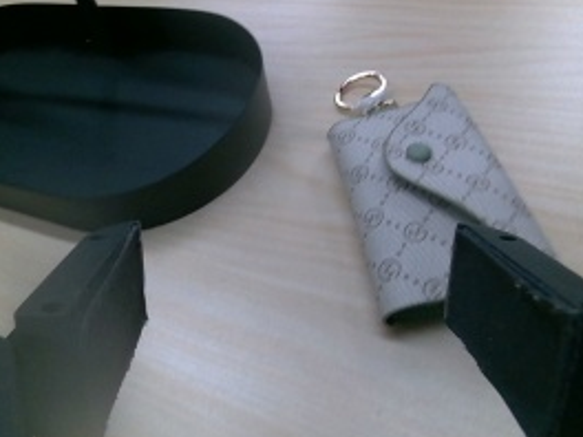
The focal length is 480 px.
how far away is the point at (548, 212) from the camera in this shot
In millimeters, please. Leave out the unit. 212
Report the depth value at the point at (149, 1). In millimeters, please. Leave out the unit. 380
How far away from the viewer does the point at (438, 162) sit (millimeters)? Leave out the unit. 202
